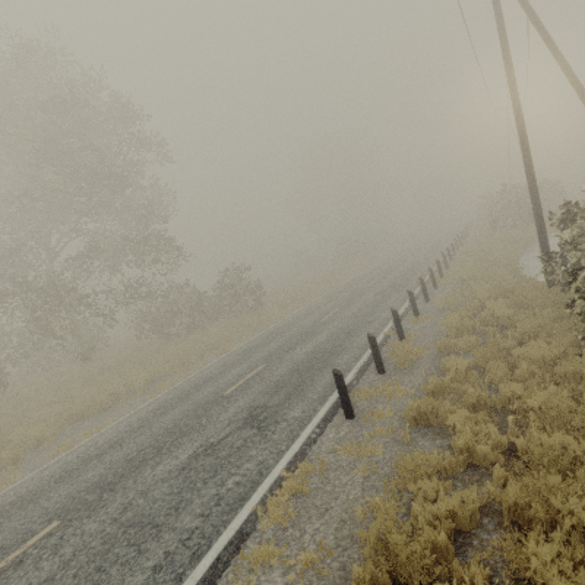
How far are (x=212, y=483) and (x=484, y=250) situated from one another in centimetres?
2308

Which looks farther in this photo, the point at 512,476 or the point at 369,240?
the point at 369,240

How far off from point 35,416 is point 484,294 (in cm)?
1658

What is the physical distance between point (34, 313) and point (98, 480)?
16005 millimetres

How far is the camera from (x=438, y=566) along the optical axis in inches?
197

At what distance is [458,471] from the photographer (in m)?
6.59

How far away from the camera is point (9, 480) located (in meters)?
12.6

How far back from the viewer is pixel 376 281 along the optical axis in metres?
27.3

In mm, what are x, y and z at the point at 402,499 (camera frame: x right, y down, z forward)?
(1493, 2719, 6313)

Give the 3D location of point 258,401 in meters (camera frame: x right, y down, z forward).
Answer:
(-0.77, 2.61, 11.80)

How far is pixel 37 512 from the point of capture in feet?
31.0

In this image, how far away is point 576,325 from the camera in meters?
9.26

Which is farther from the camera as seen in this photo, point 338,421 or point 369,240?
point 369,240

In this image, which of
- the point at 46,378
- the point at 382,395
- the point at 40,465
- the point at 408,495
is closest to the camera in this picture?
the point at 408,495

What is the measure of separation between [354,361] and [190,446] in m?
4.77

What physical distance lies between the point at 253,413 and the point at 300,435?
213 cm

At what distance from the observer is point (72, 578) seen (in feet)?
22.5

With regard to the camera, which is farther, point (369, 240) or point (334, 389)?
point (369, 240)

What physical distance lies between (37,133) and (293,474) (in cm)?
2590

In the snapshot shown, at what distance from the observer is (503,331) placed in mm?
11262

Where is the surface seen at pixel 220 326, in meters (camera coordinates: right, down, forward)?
(-4.11, 1.94, 28.54)

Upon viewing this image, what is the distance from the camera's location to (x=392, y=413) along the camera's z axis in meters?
9.05

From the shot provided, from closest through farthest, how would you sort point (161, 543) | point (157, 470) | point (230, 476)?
point (161, 543)
point (230, 476)
point (157, 470)
